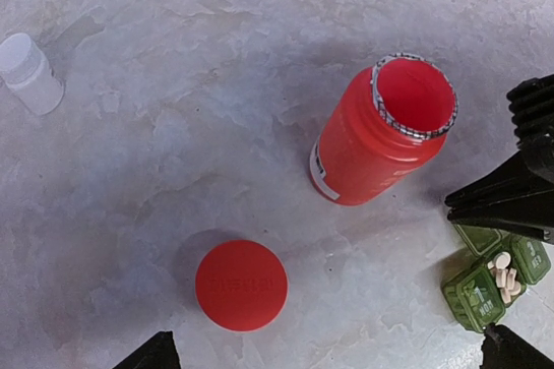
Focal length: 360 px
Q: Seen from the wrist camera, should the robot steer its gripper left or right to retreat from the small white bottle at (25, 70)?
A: Right.
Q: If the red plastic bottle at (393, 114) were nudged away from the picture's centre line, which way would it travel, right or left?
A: Right.
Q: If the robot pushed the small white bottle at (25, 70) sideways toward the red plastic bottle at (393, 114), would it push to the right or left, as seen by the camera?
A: Right.
